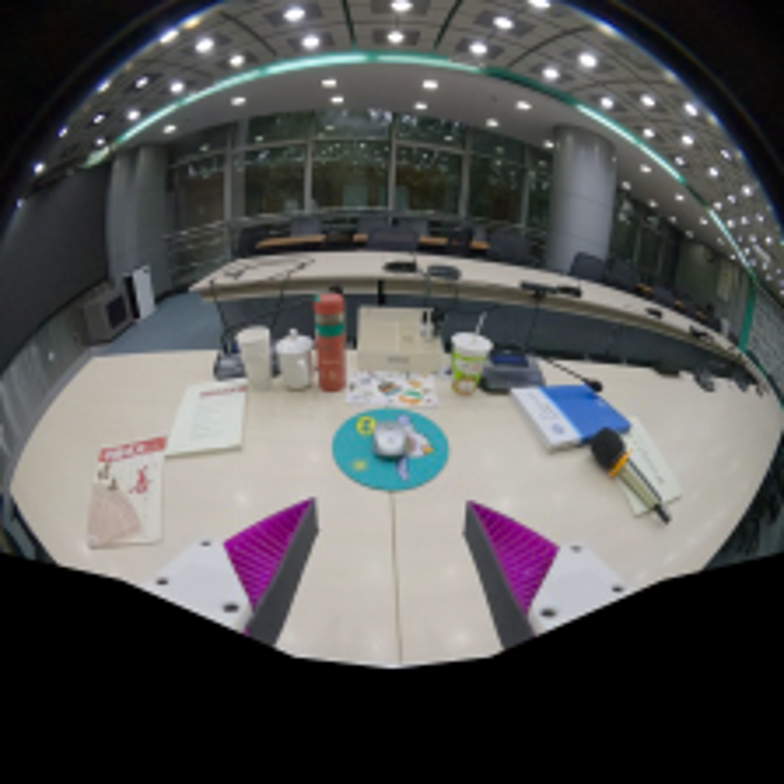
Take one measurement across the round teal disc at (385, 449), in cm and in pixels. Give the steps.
Real size ≈ 21.3 cm
Edge pixels: (334, 449), (446, 449)
Apparent size = 446 - 334 = 112 px
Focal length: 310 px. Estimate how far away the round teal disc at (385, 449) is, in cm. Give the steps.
Depth = focal length × real size / apparent size = 310 × 21.3 / 112 = 59.0 cm
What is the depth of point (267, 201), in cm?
404.8
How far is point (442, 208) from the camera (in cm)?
461.1
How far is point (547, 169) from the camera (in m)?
4.112
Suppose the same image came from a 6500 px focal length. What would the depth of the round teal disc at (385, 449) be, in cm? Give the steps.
Depth = focal length × real size / apparent size = 6500 × 21.3 / 112 = 1236.2 cm
